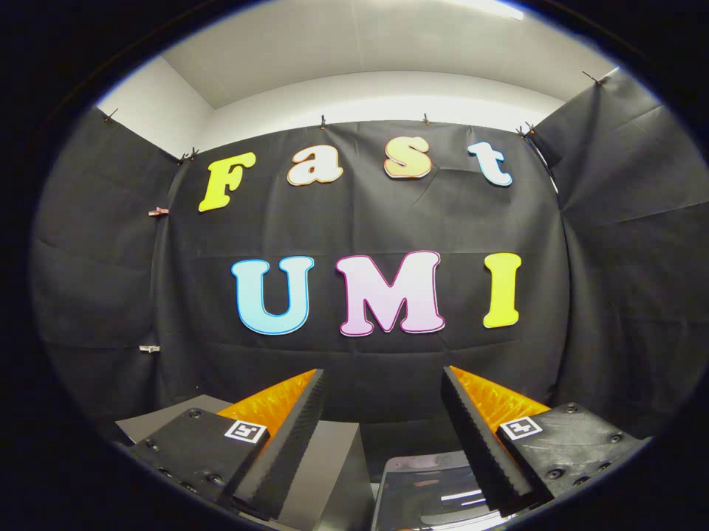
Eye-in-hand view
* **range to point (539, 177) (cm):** 62.4
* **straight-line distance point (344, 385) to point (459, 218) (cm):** 65.0
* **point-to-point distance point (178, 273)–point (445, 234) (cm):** 91.3
